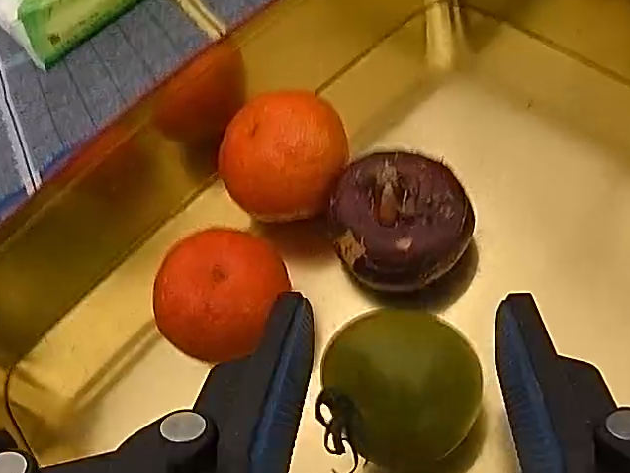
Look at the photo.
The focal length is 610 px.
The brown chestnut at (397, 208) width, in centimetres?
Maybe 4.0 cm.
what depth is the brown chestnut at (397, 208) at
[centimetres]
Somewhere near 16.3 cm.
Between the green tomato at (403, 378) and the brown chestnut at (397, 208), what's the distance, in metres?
Looks like 0.050 m.
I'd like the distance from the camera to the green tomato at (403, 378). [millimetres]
Around 125 mm.
